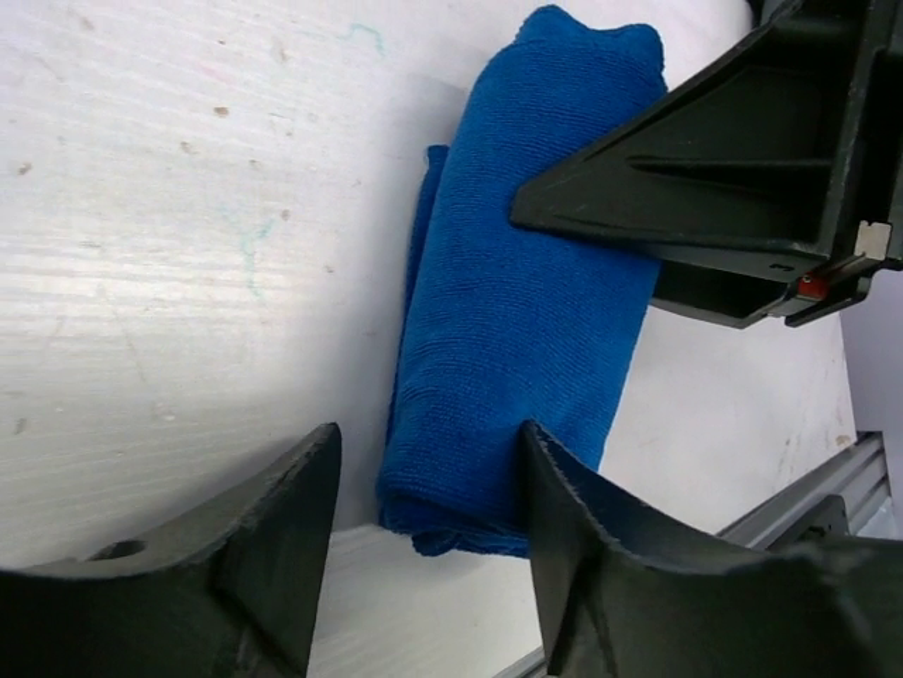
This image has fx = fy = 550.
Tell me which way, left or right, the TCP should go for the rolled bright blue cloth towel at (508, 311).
right
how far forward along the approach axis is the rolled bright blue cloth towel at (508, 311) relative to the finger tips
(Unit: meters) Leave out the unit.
0.026
